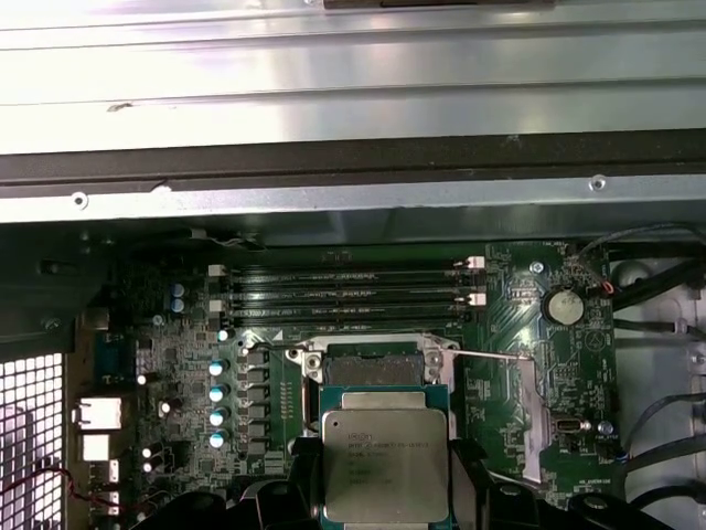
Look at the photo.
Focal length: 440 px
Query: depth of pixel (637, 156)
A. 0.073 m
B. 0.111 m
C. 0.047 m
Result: B.
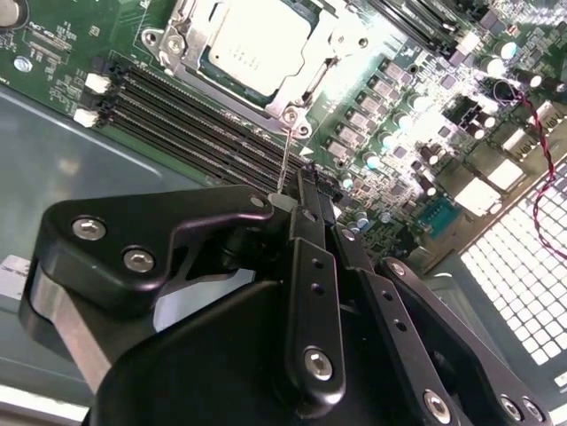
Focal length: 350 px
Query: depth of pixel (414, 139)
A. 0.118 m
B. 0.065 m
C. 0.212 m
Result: C.
